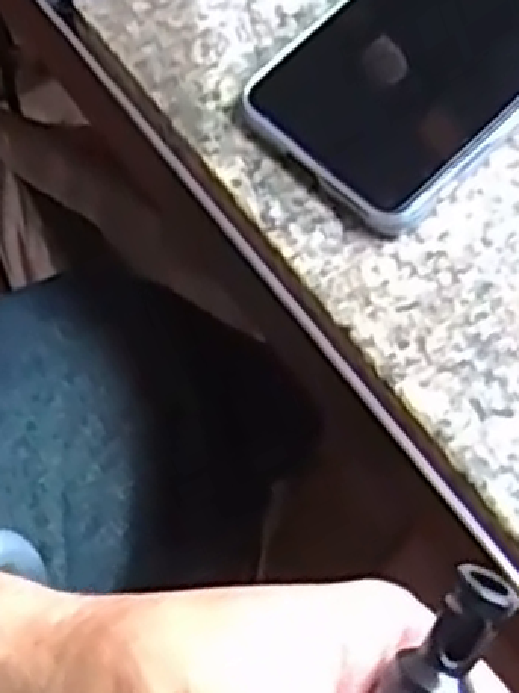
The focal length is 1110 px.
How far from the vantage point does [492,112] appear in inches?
14.01

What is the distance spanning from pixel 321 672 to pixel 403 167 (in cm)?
17.9

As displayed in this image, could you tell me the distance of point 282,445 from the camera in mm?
511

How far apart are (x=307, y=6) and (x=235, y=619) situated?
25.3 centimetres

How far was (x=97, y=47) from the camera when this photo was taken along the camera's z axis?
0.406 m

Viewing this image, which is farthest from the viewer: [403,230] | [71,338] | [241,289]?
[241,289]

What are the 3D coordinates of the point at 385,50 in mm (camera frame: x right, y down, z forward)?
(41, -95, 367)

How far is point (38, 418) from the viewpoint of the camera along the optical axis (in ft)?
1.489

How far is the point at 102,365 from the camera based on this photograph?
18.90 inches

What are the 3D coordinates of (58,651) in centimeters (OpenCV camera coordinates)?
(-4.2, 6.4, 22.8)

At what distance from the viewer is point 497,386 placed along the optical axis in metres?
0.327

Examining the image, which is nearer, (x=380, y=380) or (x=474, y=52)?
(x=380, y=380)

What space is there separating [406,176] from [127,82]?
11.0 centimetres

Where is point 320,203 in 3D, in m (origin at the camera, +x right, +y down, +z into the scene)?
(0.019, -0.045, 0.361)

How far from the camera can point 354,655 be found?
22.7 cm

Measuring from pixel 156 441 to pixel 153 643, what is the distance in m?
0.264

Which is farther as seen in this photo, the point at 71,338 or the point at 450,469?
the point at 71,338

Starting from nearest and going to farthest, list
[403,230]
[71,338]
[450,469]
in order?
[450,469] < [403,230] < [71,338]

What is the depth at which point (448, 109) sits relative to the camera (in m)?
0.357

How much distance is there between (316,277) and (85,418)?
15.5cm

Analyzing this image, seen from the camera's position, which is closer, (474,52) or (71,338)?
(474,52)

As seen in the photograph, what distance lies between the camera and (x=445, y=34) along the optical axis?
369mm

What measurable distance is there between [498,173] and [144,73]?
12.5cm
